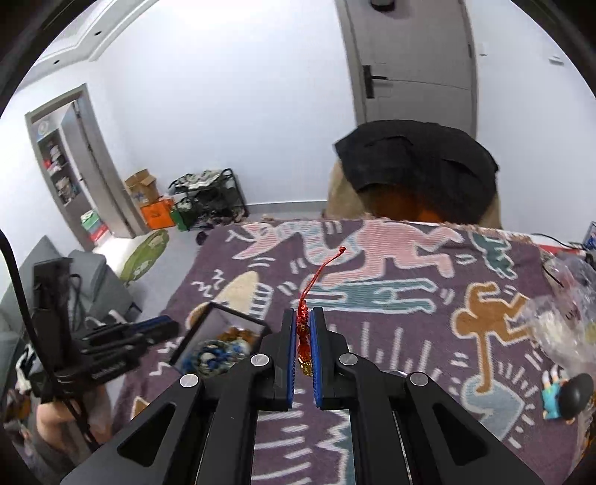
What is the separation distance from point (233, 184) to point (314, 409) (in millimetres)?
1873

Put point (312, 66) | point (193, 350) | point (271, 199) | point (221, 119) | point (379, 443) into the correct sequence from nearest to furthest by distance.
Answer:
point (379, 443), point (193, 350), point (312, 66), point (221, 119), point (271, 199)

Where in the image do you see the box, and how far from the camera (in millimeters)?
[220,341], 295 millimeters

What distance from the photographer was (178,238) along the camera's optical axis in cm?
202.5

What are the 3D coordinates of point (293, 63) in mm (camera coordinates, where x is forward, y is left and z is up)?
(1102, 54, 1259)

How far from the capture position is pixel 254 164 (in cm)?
170.9

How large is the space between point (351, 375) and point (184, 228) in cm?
235.1

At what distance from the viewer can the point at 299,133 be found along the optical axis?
1471mm

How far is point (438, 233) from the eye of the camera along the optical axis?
382 mm

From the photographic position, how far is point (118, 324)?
0.195m

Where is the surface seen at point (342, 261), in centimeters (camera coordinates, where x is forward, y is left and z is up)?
(40.6, -7.2, -0.9)

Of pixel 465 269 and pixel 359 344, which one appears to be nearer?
pixel 359 344

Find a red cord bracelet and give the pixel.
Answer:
(304, 336)

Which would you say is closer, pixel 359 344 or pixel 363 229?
pixel 359 344

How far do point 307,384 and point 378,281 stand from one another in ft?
0.647

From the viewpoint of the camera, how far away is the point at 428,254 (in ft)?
1.237

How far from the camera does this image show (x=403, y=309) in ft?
1.023

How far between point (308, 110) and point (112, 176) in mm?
2177

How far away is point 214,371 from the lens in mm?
254
